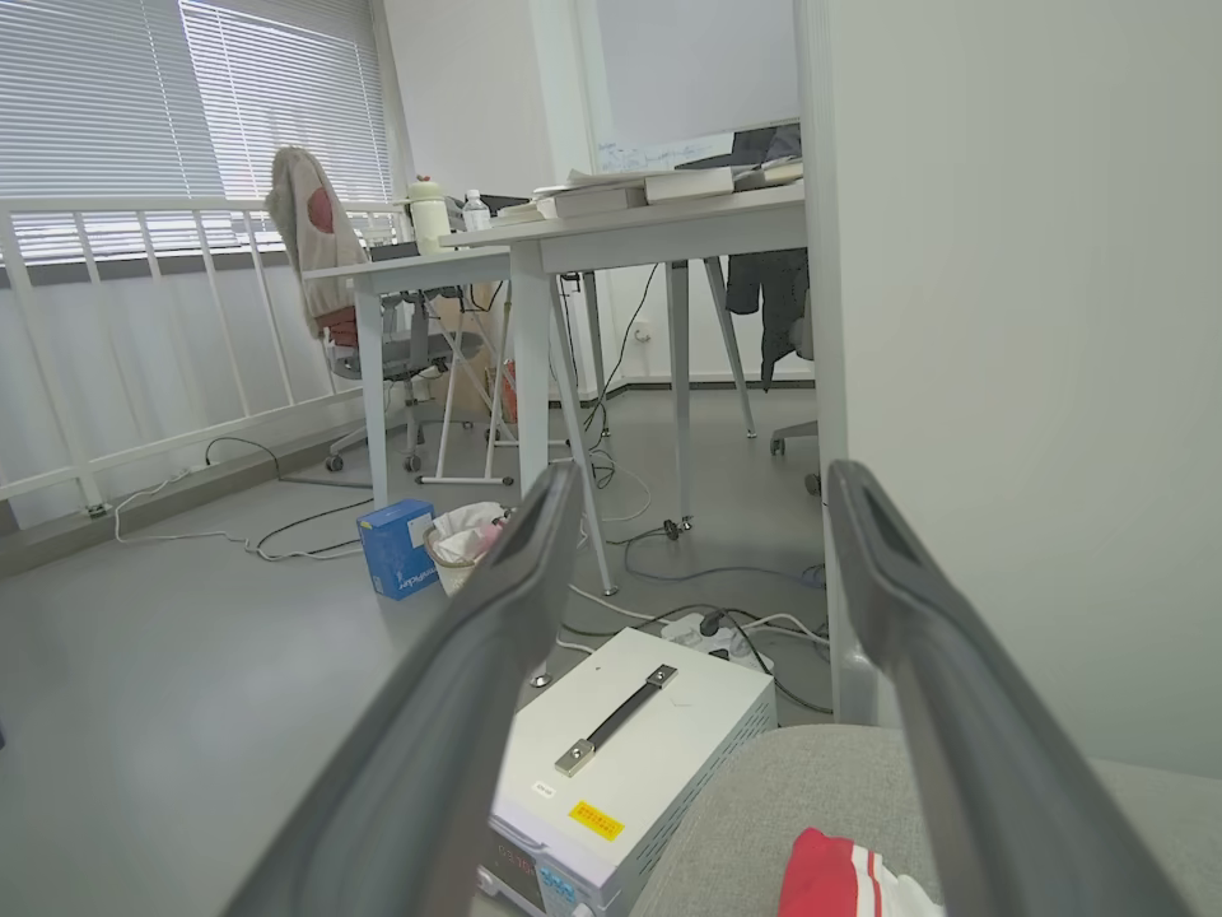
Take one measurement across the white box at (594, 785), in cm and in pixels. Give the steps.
Actual span ≈ 32.1 cm
Edges: (530, 866), (701, 651)
Span in the image = √((701 - 530)² + (866 - 651)²) = 275 px
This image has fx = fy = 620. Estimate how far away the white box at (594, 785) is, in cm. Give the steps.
Distance = focal length · actual span / span in the image = 620 · 32.1 / 275 = 72.4 cm
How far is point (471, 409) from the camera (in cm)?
264.1
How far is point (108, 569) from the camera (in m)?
1.794
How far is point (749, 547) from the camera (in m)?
1.505
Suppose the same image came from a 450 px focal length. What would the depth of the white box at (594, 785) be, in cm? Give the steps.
Distance = focal length · actual span / span in the image = 450 · 32.1 / 275 = 52.5 cm
